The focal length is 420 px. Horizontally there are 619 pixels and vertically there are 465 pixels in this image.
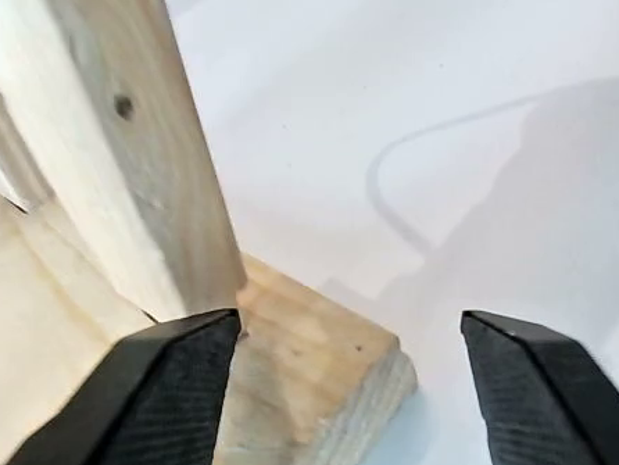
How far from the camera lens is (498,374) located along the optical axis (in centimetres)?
7.4

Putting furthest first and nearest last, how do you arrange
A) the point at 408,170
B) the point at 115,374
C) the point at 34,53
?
1. the point at 408,170
2. the point at 34,53
3. the point at 115,374

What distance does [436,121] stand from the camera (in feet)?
0.72

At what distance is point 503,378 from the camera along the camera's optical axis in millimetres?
72

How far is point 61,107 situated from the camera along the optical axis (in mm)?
96

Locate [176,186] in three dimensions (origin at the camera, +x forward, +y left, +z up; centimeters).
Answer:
(10.4, 3.1, 1.0)

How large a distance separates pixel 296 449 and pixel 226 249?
5.3 cm

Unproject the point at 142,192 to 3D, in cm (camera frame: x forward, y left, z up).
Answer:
(9.9, 3.7, 0.8)

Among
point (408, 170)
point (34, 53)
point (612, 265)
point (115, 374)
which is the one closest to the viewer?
point (115, 374)

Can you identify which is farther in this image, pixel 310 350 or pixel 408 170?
pixel 408 170

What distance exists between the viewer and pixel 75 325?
14.4cm

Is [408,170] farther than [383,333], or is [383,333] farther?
[408,170]

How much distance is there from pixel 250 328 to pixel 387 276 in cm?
6.1

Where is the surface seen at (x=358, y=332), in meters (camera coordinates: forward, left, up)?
(0.110, -0.013, -0.027)

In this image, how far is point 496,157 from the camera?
0.19 m

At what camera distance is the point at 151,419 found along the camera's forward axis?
63 mm

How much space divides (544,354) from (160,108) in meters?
0.09

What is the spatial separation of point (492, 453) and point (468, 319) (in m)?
0.03

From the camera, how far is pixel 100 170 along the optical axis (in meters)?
0.10

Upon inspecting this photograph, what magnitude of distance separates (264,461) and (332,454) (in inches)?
0.69

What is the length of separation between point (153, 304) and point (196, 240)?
0.03 metres

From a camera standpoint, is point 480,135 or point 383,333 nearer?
point 383,333

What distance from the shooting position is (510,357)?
0.229 feet
